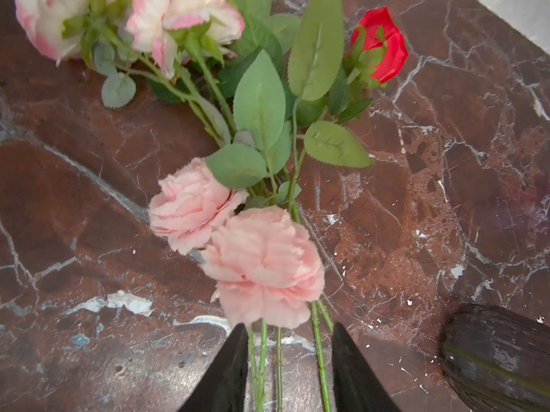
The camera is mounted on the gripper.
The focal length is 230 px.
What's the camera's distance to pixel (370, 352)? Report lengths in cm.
Its depth is about 22.7cm.
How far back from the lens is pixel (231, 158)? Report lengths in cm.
I'd say 15.3cm.
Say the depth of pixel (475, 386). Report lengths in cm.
Looks like 21.2cm.
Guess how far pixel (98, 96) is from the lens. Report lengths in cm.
Depth: 19.5cm.
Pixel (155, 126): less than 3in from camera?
Nope.
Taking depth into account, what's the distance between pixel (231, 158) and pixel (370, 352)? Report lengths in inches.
Somewhere around 8.7in.
